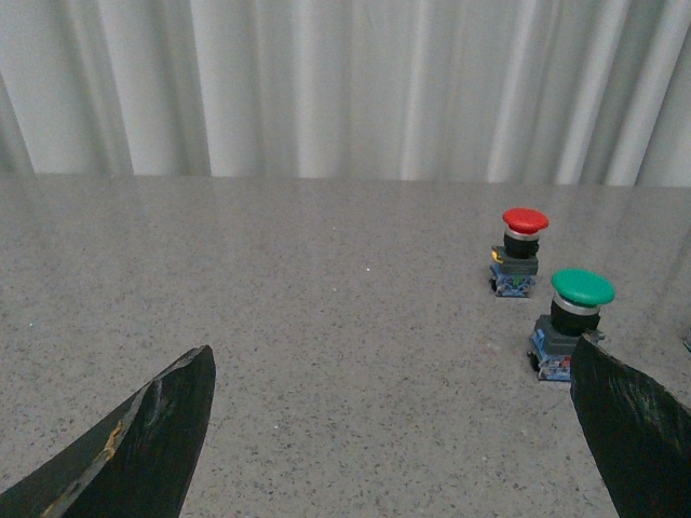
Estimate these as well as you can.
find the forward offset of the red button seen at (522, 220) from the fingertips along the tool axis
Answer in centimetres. 25.2 cm
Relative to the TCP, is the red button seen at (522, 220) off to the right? Yes
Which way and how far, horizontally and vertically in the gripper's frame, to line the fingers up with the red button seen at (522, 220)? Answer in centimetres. Right by 13.9 cm, down by 8.1 cm
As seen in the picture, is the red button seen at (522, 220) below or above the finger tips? Above
